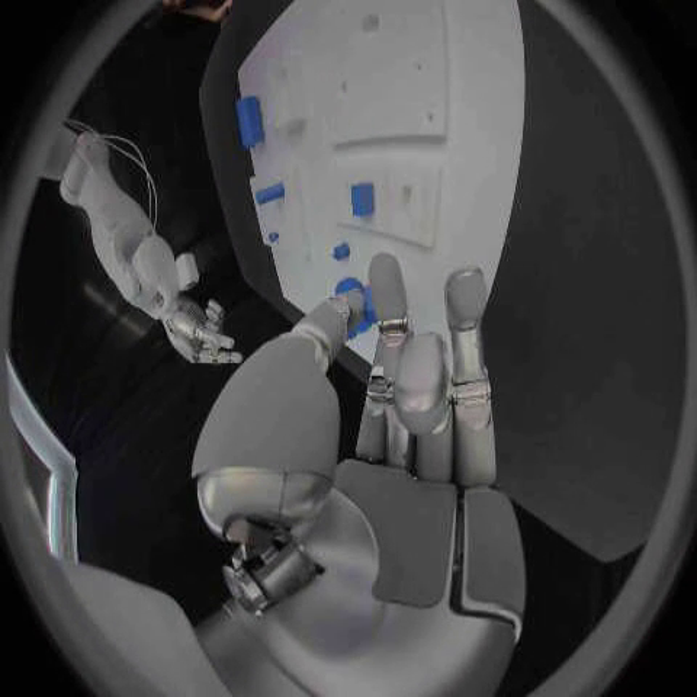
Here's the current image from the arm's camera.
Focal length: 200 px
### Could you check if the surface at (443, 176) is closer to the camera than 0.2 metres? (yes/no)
Yes.

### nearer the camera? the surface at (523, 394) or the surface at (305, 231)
surface at (523, 394)

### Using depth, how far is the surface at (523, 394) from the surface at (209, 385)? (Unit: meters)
1.096

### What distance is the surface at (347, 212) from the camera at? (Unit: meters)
0.178

